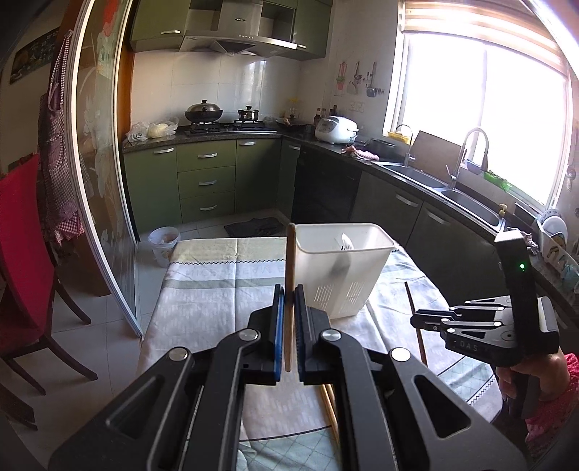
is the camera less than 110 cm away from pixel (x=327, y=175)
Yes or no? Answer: no
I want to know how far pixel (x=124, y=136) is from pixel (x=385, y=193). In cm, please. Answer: 194.0
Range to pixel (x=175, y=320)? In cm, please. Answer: 32.2
